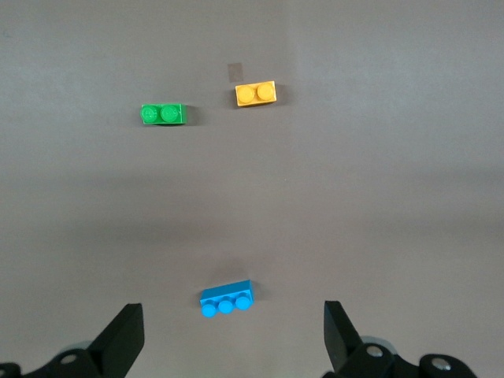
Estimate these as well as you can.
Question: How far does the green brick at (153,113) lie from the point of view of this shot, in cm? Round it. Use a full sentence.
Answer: Along the camera's viewing axis, the green brick at (153,113) is 47 cm out.

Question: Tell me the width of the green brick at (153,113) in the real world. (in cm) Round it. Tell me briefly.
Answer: Measured across, the green brick at (153,113) comes to 3 cm.

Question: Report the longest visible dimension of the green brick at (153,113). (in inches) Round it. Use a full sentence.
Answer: In the real world, the longest dimension of the green brick at (153,113) is about 3 in.

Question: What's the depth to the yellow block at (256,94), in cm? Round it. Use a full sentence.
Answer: The distance from the camera to the yellow block at (256,94) is 49 cm.

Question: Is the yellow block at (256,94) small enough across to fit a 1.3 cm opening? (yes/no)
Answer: no

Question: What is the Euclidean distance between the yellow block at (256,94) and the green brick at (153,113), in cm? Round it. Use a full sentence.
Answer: From the yellow block at (256,94) to the green brick at (153,113) it is 16 cm.

